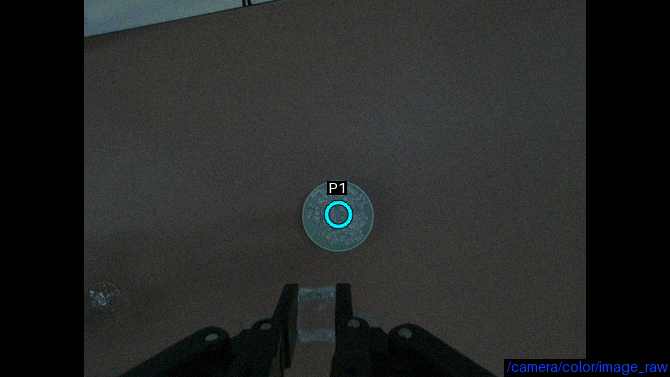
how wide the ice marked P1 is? Approx. 11.5 cm
